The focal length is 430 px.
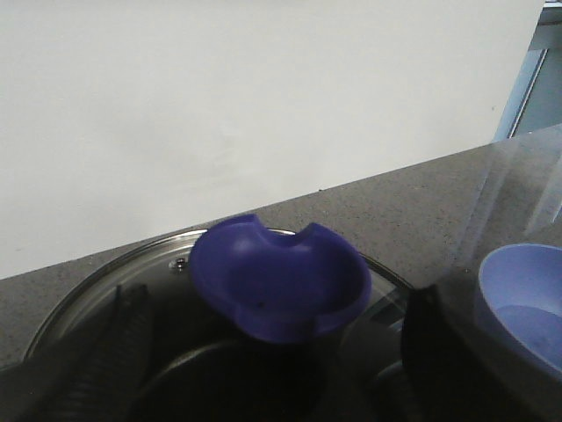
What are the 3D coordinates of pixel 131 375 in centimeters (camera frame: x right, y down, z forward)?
(-3.1, 3.7, 9.0)

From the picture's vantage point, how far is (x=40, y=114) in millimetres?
333

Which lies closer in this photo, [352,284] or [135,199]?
[352,284]

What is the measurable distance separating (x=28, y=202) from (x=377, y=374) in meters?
0.318

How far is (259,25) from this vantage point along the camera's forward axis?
394 mm

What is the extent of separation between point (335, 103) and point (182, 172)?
0.189 meters

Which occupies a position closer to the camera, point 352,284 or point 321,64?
point 352,284

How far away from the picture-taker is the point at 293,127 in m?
0.477

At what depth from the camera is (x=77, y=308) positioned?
18.3 cm

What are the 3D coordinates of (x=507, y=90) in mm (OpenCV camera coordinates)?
(343, -156, 664)

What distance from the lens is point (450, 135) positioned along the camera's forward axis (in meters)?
0.649

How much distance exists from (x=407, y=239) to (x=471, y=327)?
409 millimetres

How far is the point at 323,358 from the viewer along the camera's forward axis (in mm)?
181

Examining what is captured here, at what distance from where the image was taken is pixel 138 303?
9.8 cm

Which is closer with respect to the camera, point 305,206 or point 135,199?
point 135,199

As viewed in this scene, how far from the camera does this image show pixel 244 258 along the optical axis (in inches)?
6.15

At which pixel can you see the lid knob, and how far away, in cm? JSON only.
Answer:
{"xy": [281, 281], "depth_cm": 15.2}

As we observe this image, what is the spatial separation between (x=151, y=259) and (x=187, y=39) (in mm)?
225
